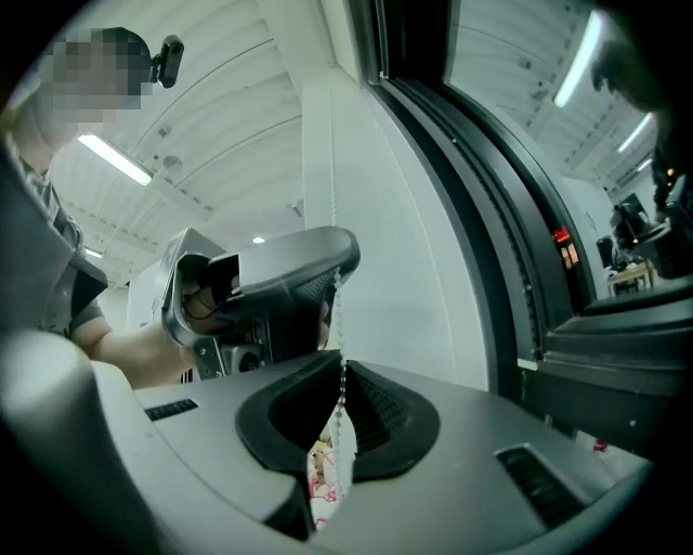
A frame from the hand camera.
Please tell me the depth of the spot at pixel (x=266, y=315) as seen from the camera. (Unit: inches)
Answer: It's 4.7 inches away.
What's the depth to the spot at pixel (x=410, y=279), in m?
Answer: 0.223 metres.
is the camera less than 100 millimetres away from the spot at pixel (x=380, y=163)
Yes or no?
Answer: no
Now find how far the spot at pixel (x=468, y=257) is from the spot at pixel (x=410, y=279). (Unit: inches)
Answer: Around 3.7 inches.
